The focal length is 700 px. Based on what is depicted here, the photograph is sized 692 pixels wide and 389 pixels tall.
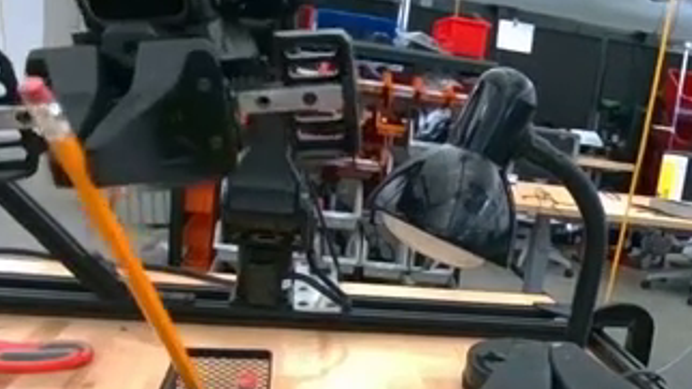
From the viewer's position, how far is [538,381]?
0.272ft

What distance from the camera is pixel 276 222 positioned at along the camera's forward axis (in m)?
0.710

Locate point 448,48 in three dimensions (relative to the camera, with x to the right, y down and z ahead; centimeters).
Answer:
(33.7, -47.1, 227.7)

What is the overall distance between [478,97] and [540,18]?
14.281 feet

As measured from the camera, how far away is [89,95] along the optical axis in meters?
0.285

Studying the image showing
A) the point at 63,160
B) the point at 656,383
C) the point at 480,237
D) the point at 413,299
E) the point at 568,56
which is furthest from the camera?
the point at 568,56

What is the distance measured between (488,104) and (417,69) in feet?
5.556

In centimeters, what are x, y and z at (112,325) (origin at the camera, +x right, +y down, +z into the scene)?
(-21.3, 12.4, 69.3)

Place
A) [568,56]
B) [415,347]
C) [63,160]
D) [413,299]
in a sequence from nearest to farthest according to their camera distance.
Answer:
[63,160] < [415,347] < [413,299] < [568,56]

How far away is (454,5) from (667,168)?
245.7 cm

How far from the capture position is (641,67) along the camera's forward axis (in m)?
4.198

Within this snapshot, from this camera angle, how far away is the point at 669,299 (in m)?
3.571

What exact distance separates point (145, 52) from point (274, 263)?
17.65 inches

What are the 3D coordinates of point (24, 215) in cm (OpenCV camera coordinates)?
(-28.6, 2.2, 69.7)

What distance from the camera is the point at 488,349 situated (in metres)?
0.618

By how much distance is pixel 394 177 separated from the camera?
55.7cm

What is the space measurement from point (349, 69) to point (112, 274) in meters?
0.486

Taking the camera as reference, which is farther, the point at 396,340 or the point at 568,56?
the point at 568,56

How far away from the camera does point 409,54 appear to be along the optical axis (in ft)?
7.140

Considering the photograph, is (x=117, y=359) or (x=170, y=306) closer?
(x=117, y=359)

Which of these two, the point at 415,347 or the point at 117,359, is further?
the point at 415,347

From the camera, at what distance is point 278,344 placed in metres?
0.673

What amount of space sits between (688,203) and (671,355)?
78.2 cm
